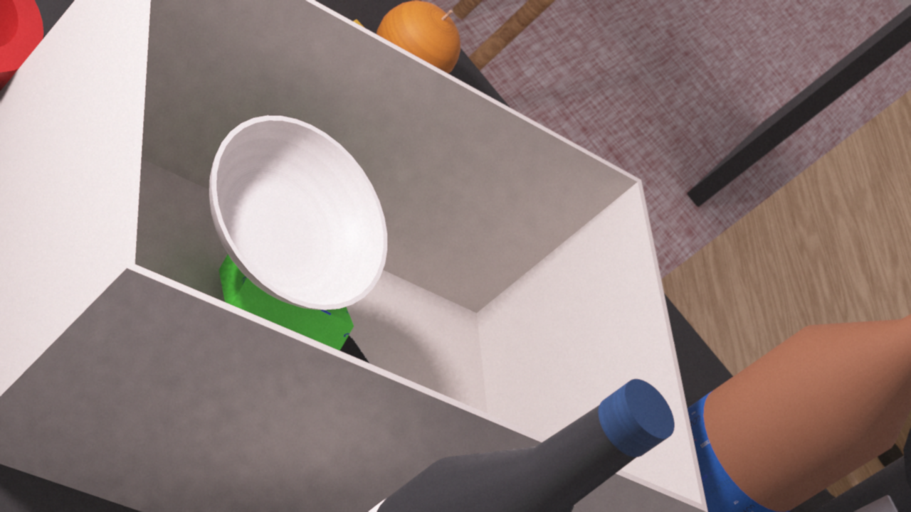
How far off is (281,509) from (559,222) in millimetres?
323

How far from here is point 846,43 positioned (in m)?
4.21

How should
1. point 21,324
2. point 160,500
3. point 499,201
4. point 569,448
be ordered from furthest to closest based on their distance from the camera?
point 499,201
point 160,500
point 21,324
point 569,448

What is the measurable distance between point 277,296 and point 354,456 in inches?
4.43

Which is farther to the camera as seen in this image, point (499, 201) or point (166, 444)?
point (499, 201)

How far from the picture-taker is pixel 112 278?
0.79 meters

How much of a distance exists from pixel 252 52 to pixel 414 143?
12.8 cm

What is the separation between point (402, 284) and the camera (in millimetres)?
1198

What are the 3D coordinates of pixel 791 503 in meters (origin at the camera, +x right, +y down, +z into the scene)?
(0.205, 0.152, 1.053)

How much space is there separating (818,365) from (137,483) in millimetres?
397

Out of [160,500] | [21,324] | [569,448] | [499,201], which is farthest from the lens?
[499,201]

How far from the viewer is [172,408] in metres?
0.87

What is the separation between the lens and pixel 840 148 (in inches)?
98.17

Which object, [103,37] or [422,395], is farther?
[103,37]

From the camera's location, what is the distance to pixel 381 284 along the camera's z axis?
3.879 feet

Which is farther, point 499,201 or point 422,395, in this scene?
point 499,201

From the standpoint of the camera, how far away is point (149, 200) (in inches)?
42.29

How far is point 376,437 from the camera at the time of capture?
0.90 meters

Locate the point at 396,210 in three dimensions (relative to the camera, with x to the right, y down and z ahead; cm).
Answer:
(-3.9, -3.0, 114.7)

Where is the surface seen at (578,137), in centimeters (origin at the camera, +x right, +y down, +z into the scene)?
(21.9, -21.1, 307.0)

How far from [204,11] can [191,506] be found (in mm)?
287

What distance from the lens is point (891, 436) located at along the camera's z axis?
3.340ft
